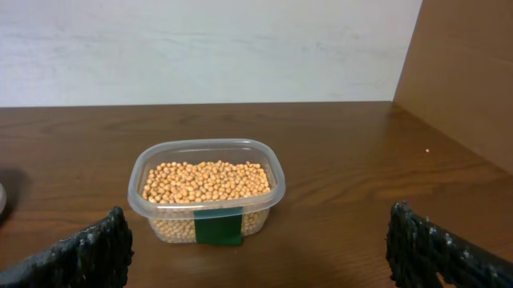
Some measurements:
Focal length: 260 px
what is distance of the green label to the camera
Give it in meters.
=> 0.261 m
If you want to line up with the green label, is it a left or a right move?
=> left
